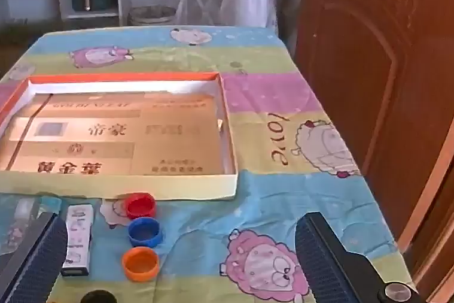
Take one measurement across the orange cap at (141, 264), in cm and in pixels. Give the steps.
Physical size ≈ 3.1 cm
Opposite edges: (122, 264), (159, 264)
Size in the image = 159 - 122 = 37 px
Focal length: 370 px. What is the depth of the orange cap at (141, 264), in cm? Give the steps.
Distance from the camera = focal length × physical size / size in the image = 370 × 3.1 / 37 = 31.0 cm
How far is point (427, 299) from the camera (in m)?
0.588
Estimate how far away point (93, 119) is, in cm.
47.8
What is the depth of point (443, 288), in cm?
55.6
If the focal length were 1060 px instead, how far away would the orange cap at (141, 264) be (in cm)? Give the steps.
Distance from the camera = focal length × physical size / size in the image = 1060 × 3.1 / 37 = 88.8 cm
